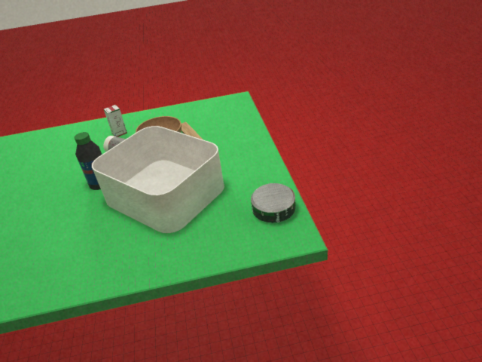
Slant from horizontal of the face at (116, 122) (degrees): 90
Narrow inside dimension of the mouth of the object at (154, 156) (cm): 18
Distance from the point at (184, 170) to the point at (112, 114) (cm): 28
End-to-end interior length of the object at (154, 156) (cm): 21
